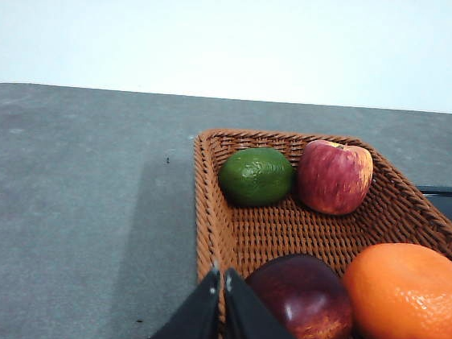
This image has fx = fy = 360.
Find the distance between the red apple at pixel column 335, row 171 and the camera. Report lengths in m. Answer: 0.334 meters.
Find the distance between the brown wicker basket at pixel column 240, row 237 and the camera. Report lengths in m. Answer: 0.328 meters.
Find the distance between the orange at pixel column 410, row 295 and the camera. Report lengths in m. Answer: 0.208 meters.
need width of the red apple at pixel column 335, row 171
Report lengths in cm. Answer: 6.7 centimeters.
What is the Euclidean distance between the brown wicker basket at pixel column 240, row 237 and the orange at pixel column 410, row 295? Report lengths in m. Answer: 0.151 meters.
